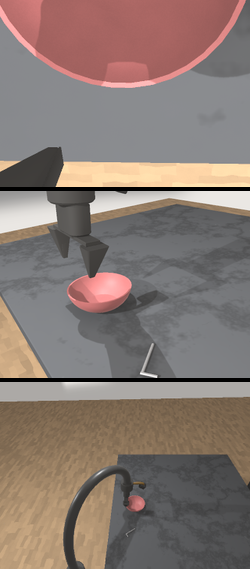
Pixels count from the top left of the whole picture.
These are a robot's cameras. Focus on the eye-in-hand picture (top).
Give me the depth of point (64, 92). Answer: 254 millimetres
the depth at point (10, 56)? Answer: 245 millimetres
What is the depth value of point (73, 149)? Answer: 278 millimetres
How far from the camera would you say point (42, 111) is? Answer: 264 millimetres
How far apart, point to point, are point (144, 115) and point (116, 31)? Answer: 68 millimetres
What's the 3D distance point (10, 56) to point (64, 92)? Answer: 41 millimetres
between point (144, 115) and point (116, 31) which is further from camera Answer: point (144, 115)
